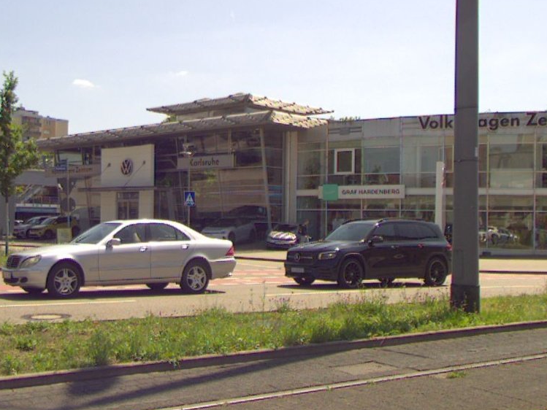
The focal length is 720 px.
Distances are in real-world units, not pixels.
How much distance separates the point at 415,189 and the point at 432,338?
3374cm

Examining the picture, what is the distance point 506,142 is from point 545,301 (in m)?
33.3

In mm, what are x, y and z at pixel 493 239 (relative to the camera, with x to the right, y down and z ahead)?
(12866, 2014, 46369)

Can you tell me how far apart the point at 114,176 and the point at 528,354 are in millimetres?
44015

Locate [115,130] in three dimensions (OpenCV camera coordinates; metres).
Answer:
(-10.84, -4.93, 48.30)

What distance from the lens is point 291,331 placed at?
323 inches

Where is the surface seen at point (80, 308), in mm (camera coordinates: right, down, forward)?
(-2963, 1539, 10742)

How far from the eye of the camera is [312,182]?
153ft

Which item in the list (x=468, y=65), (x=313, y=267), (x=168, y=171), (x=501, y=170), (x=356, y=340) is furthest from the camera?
(x=168, y=171)

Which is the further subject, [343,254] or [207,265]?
[343,254]

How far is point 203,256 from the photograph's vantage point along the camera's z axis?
1520 centimetres

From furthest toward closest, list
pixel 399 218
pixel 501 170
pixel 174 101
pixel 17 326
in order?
pixel 174 101 → pixel 399 218 → pixel 501 170 → pixel 17 326

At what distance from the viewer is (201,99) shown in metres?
55.0

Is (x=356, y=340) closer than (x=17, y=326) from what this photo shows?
No

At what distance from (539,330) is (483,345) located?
1605mm

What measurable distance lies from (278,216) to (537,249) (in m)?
14.3

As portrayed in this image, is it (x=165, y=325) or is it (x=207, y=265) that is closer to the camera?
(x=165, y=325)

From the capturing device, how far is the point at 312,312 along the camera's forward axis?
995 cm

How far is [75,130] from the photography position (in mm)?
50112

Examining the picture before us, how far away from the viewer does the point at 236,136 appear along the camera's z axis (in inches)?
2119

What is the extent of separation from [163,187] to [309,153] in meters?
10.3

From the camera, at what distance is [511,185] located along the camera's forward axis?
40.6 metres

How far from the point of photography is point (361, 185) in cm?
4272
